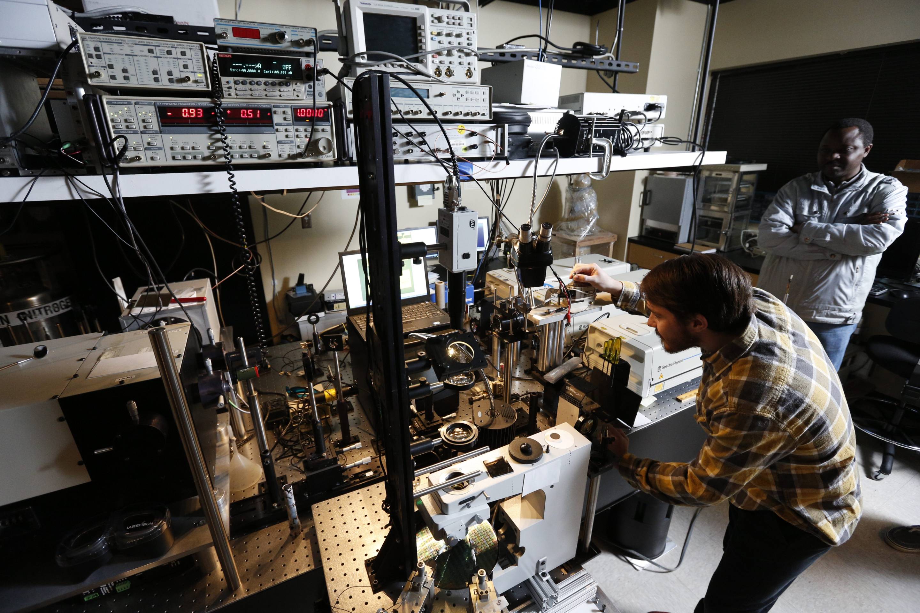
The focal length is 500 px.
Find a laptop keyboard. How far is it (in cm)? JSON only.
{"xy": [407, 314], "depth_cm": 143.0}
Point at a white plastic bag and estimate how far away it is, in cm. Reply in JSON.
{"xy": [579, 208], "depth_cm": 289.2}
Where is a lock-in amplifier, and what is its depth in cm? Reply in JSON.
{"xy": [203, 134], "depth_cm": 95.7}
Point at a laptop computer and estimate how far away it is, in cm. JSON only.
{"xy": [408, 288], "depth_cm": 156.3}
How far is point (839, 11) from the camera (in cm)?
227.7
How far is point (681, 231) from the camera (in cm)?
280.4
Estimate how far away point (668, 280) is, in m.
0.987
